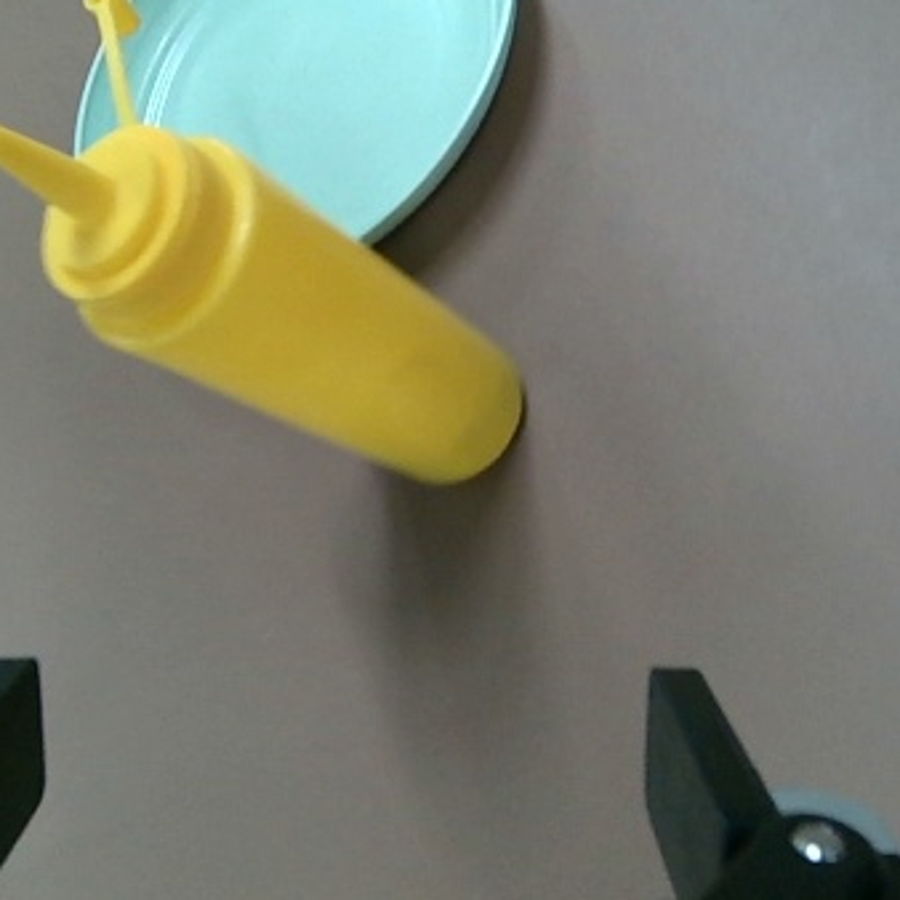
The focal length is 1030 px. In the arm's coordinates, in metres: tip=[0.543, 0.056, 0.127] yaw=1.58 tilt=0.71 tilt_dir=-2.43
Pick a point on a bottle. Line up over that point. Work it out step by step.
Bottle: at (187, 256)
Spot straight below the gripper: (617, 709)
Error right in the picture ≈ -0.028 m
Error up in the picture ≈ 0.076 m
Picture right, in the arm's axes = (cos(yaw), sin(yaw)) = (cos(1.58), sin(1.58)) = (-0.009, 1.000)
Picture up, in the arm's axes = (-sin(yaw), cos(yaw)) = (-1.000, -0.009)
Move = error right × picture right + error up × picture up = -0.028 × (-0.009, 1.000) + 0.076 × (-1.000, -0.009) = (-0.076, -0.029) m
Goal = tip + move = (0.543, 0.056) + (-0.076, -0.029) = (0.467, 0.027) m
Length of the move = √((-0.076)² + (-0.029)²) = 0.081 m
Lined up before moving (within 0.02 m)? 0.081 ≥ 0.02, so no
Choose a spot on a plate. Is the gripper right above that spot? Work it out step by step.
Plate: at (328, 14)
Spot straight below the gripper: (617, 709)
Error right in the picture ≈ -0.097 m
Error up in the picture ≈ 0.262 m
Picture right, in the arm's axes = (cos(yaw), sin(yaw)) = (cos(1.58), sin(1.58)) = (-0.009, 1.000)
Picture up, in the arm's axes = (-sin(yaw), cos(yaw)) = (-1.000, -0.009)
Move = error right × picture right + error up × picture up = -0.097 × (-0.009, 1.000) + 0.262 × (-1.000, -0.009) = (-0.261, -0.099) m
Goal = tip + move = (0.543, 0.056) + (-0.261, -0.099) = (0.282, -0.043) m
Length of the move = √((-0.261)² + (-0.099)²) = 0.279 m
Lined up (within 0.02 m)? 0.279 ≥ 0.02, so no
